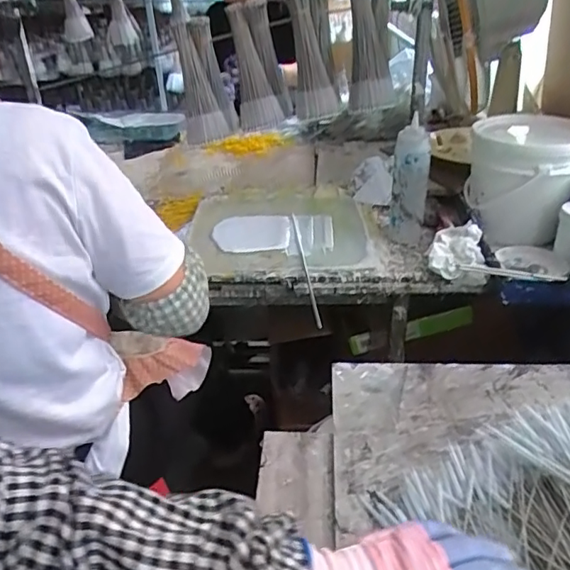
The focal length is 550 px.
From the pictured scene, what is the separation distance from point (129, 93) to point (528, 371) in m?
2.337

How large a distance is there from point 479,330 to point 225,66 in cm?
93.2

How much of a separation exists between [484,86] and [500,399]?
0.745 meters

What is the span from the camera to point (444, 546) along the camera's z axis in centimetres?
38.7

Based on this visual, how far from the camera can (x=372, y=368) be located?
0.681 m

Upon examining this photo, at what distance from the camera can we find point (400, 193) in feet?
3.006

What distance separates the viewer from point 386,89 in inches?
38.67

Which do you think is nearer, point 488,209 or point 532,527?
point 532,527

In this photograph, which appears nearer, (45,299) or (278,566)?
(278,566)

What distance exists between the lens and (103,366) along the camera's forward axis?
62.7 cm

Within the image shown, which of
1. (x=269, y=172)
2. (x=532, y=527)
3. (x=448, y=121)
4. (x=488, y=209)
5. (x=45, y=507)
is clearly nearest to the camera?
(x=45, y=507)

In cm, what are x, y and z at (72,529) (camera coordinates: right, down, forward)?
(-12.5, 14.4, 32.2)

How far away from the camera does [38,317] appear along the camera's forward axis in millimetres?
531

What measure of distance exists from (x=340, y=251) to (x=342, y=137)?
493 millimetres

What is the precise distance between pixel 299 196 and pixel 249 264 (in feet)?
0.955

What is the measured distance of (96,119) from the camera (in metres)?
1.528

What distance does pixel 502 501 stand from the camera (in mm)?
470

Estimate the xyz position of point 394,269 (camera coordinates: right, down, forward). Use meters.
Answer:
(0.178, -0.025, 0.892)

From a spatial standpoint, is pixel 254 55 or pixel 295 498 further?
pixel 254 55

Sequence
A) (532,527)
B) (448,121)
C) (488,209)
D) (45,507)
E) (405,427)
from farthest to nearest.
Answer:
(448,121) → (488,209) → (405,427) → (532,527) → (45,507)

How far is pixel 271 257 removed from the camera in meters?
0.923

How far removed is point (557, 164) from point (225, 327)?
1.012 m

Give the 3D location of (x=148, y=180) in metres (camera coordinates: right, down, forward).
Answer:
(-0.315, -0.241, 1.273)
